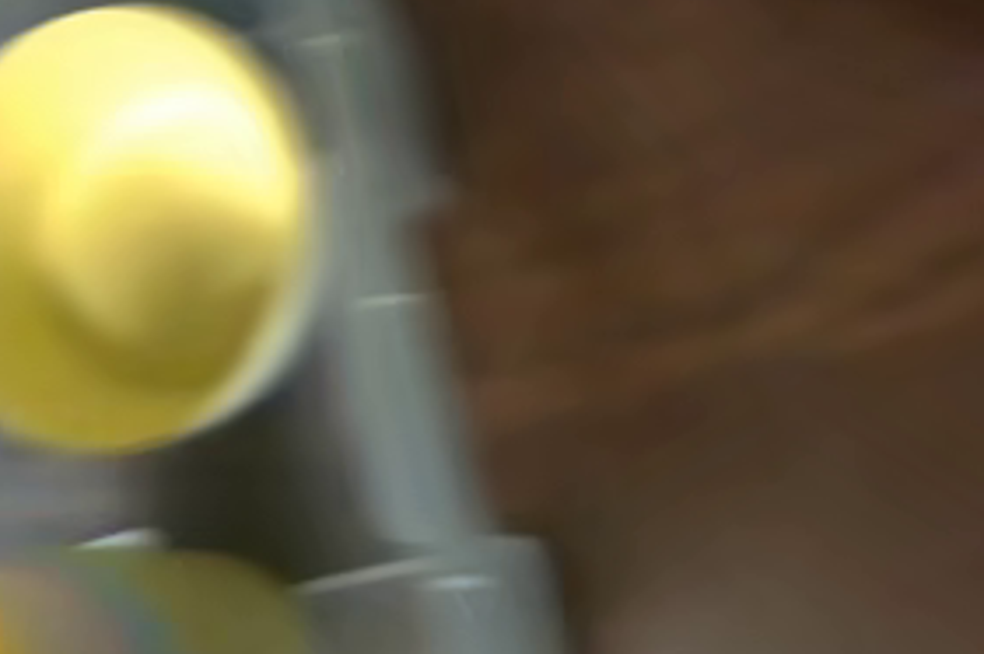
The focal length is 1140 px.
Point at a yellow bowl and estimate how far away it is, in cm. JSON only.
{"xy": [110, 211], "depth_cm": 34.6}
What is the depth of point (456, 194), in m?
0.34
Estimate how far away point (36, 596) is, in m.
0.23
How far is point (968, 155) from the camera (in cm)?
28.6
